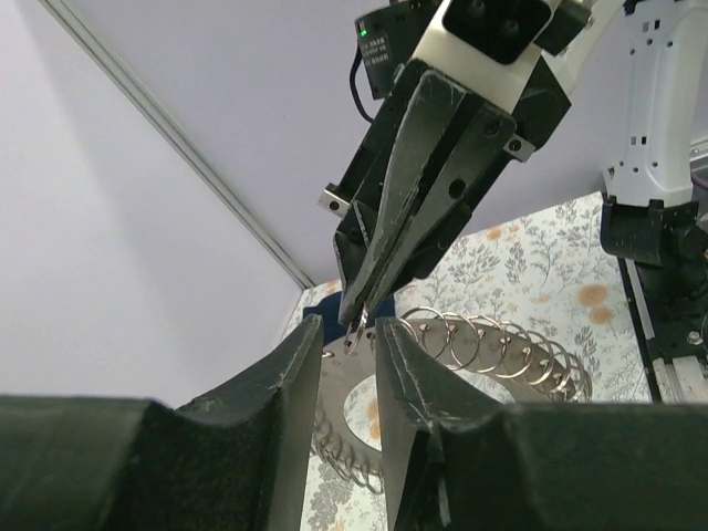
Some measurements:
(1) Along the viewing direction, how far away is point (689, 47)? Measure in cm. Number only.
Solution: 38.4
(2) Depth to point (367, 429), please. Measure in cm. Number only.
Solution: 65.3
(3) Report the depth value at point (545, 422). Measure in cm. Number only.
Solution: 3.2
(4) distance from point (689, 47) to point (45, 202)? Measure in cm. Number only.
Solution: 87.8
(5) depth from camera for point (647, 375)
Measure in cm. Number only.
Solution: 47.6
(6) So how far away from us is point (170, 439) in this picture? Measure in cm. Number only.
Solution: 3.9
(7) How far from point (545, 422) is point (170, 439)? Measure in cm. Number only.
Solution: 3.2
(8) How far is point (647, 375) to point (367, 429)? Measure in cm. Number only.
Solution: 37.7
